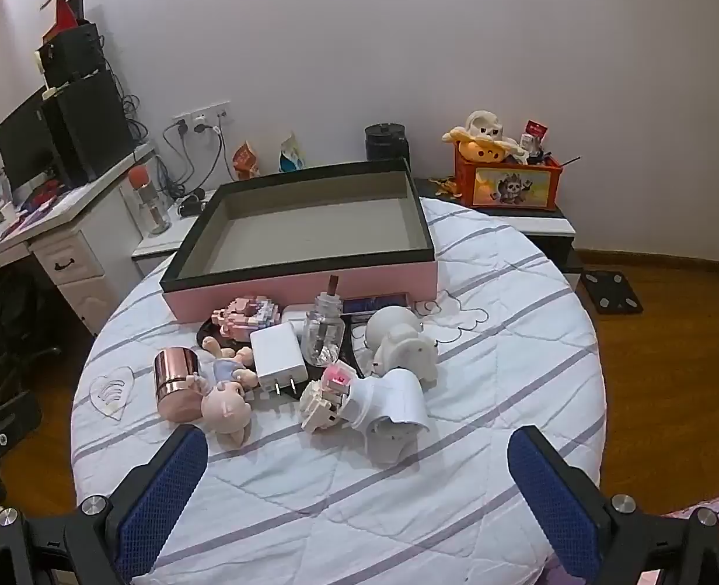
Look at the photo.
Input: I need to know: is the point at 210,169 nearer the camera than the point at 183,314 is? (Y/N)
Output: N.
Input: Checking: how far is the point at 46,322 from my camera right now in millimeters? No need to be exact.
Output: 1382
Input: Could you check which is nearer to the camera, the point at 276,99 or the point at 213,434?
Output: point at 213,434
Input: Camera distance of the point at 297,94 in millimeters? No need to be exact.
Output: 1103
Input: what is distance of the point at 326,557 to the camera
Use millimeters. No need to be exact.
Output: 185
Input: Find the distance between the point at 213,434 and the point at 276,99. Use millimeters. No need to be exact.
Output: 1175
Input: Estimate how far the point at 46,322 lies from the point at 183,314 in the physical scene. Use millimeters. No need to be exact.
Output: 1802
